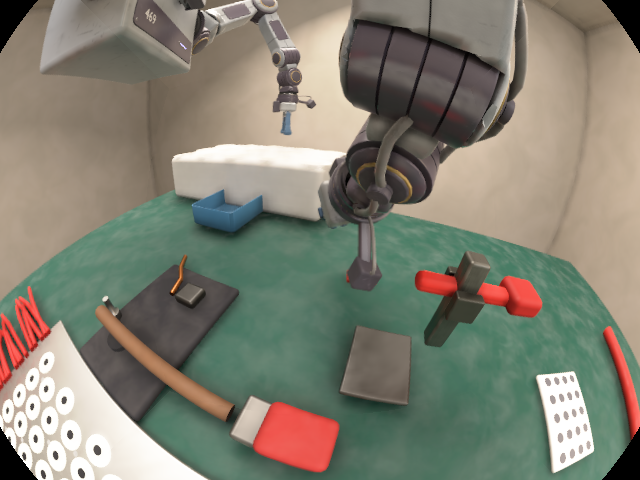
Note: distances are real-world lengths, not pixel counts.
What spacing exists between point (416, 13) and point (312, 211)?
1.456 feet

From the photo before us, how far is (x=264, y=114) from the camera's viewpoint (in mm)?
1528

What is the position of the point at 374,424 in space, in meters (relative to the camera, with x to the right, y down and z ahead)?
(0.051, 0.172, 0.154)

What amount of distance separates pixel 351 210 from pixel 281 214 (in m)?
0.339

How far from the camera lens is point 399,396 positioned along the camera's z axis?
0.166 meters

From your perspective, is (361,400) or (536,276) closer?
(361,400)

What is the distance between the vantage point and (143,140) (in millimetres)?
1872

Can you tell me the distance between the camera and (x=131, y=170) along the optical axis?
1.841 meters

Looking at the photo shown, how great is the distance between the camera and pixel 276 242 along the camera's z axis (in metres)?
0.424

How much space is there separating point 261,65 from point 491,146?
5.949ft

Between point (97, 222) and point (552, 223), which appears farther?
point (97, 222)

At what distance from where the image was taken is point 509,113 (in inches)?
2.59

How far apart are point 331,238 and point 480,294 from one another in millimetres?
342

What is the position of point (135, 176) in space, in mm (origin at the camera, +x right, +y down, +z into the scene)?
(-2169, -747, 1921)

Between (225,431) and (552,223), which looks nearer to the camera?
(225,431)

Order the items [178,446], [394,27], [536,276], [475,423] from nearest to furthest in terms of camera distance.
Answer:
[394,27]
[178,446]
[475,423]
[536,276]

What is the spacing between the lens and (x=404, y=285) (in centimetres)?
33.9

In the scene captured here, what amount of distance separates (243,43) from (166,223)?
1781 mm

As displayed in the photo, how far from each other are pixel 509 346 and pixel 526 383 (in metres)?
0.068

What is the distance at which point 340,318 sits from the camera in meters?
0.275

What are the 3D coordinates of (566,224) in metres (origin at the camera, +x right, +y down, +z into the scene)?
(2.055, -0.129, 1.033)

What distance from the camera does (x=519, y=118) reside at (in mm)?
960

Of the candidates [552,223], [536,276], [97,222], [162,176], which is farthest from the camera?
[162,176]
